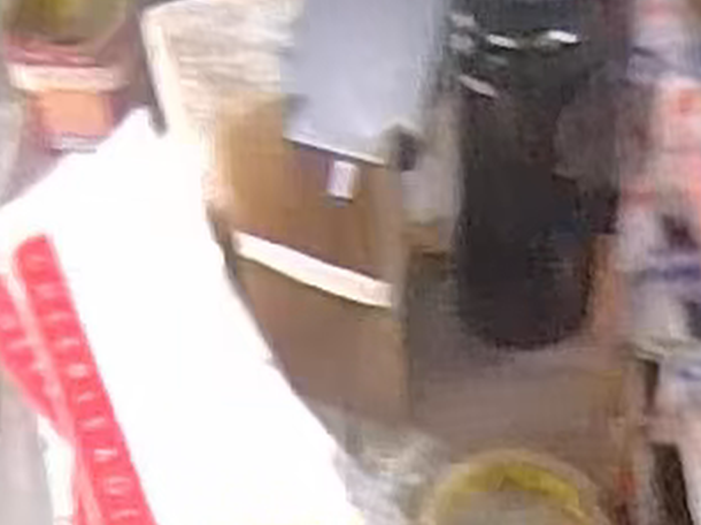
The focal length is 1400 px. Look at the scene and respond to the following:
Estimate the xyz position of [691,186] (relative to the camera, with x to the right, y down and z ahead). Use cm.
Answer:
(16.5, -3.7, 67.2)

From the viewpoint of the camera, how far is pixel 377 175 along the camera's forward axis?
2.258 feet

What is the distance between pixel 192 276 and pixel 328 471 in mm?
156

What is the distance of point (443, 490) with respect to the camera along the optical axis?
0.743 m

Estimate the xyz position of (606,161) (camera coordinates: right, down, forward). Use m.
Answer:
(0.131, -0.052, 0.715)

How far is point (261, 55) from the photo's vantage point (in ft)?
2.810

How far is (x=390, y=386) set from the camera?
0.778 metres

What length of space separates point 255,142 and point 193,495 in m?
0.196

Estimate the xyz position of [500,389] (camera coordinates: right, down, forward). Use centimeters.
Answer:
(8.9, 7.5, 83.2)

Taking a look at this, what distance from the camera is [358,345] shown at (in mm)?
766

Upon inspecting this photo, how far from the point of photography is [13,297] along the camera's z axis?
2.861 feet

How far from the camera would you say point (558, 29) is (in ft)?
2.149

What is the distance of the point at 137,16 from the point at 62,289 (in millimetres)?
185

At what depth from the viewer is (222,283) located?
0.811 metres

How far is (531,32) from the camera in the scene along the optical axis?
656 mm
